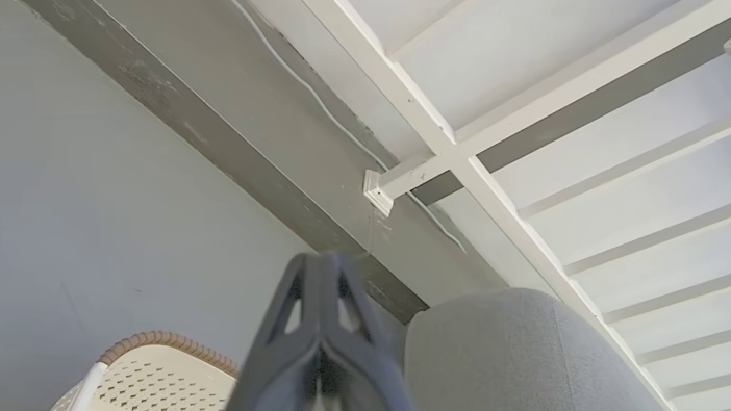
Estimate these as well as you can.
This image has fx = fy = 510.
depth order the spot at pixel (479, 405) vs the spot at pixel (207, 356) - farther: the spot at pixel (479, 405)
the spot at pixel (97, 196) distance from lens: 57 cm
real distance the spot at pixel (97, 196) to the spot at pixel (528, 399): 56 cm
the spot at pixel (528, 399) range from camera: 59 cm
camera depth of the spot at pixel (253, 275): 72 cm
spatial distance the spot at pixel (654, 240) to the spot at pixel (332, 228): 62 cm
depth at the spot at pixel (332, 228): 83 cm
